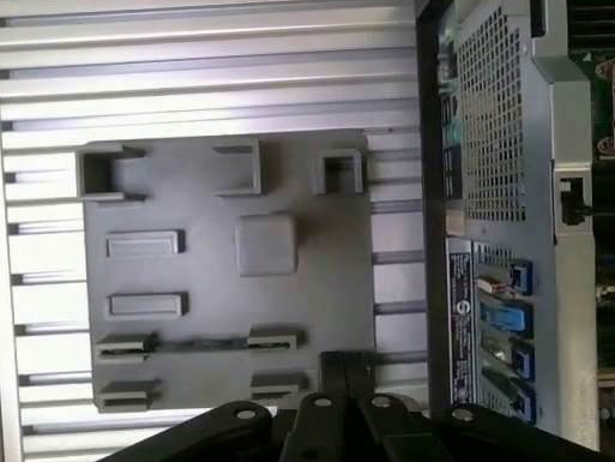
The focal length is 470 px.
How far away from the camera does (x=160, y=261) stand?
35.8 cm

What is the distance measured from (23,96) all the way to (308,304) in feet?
0.902

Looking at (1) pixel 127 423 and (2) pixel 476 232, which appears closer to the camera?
(2) pixel 476 232

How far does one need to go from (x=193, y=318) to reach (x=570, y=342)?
0.256 metres

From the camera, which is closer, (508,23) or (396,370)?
(508,23)

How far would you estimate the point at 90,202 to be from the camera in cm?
35.8

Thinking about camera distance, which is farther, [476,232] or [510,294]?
[476,232]

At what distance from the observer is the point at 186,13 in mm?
360

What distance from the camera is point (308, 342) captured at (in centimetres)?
36.4

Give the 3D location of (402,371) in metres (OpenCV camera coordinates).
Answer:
(0.074, 0.109, 0.368)

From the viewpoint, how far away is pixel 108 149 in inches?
12.60

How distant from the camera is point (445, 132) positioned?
0.340m

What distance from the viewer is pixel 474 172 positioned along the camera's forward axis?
0.951ft

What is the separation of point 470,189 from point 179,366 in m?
0.248

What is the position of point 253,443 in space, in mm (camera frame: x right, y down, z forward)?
(-11, 43, 97)

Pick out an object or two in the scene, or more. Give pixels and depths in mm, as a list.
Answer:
- stick (200, 345): 361 mm

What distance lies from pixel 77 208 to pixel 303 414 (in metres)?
0.322

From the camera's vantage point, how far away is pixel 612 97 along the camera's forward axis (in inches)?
13.46
